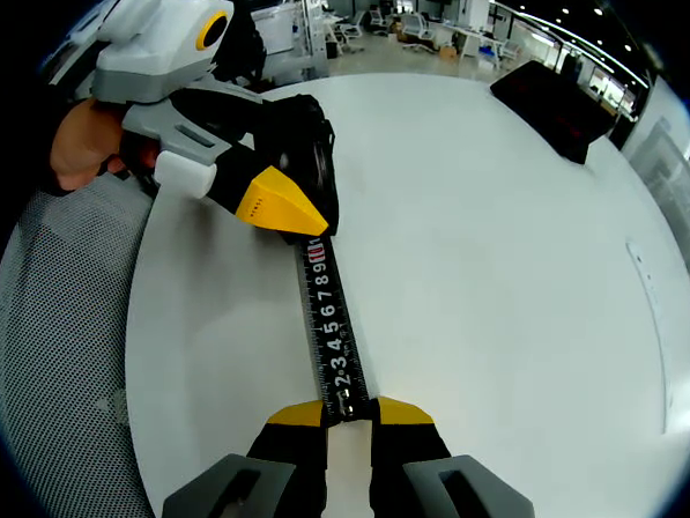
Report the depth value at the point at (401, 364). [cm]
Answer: That's 13 centimeters.
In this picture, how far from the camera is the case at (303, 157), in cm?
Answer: Somewhere near 13 centimeters.
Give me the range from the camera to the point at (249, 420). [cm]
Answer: Approximately 12 centimeters.
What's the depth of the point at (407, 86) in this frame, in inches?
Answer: Depth: 13 inches.
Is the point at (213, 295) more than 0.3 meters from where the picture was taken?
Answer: no
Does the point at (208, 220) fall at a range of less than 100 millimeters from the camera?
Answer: no
